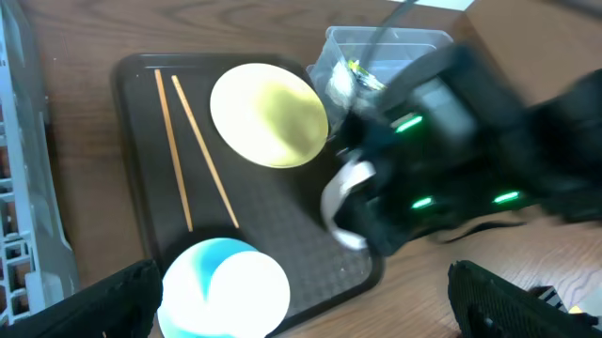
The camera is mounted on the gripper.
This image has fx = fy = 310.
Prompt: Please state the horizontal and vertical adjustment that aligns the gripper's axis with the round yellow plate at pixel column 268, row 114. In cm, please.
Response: 5.5 centimetres to the left, 6.0 centimetres down

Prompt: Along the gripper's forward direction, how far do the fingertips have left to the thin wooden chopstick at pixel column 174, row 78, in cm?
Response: approx. 38.3 centimetres

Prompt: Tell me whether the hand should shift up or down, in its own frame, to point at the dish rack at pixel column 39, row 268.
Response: down

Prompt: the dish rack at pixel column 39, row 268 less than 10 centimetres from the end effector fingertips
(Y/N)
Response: N

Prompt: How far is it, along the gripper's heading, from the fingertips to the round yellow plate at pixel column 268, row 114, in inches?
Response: approx. 15.7 inches

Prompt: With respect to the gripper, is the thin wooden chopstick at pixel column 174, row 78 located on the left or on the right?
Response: left

